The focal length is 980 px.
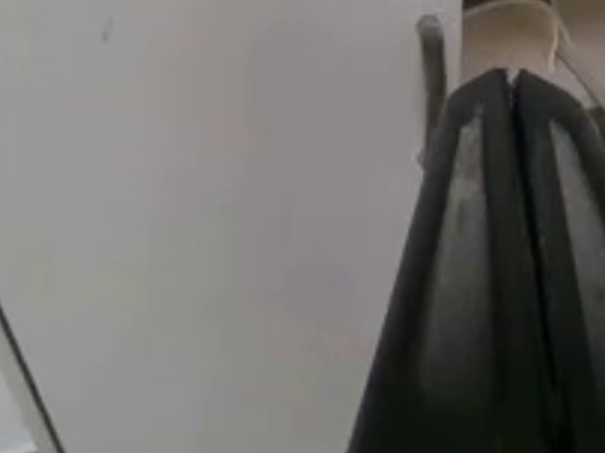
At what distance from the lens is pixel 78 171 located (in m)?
0.46

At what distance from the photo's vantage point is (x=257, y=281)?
1.765ft

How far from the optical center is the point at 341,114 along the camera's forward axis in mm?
473

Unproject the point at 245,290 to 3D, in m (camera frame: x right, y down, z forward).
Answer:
(-0.029, 0.034, 0.542)

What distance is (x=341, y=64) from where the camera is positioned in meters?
0.45

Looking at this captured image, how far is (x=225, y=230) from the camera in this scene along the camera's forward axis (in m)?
0.51

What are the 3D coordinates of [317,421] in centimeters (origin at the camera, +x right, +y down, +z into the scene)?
(1.2, 12.5, 64.3)

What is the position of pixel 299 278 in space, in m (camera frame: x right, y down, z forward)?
(0.000, 0.028, 0.545)

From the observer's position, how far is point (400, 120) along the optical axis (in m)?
0.48

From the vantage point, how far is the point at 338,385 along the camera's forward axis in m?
0.62

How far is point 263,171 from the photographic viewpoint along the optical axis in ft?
1.59

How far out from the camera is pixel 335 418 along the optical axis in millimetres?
647

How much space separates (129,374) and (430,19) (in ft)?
0.86
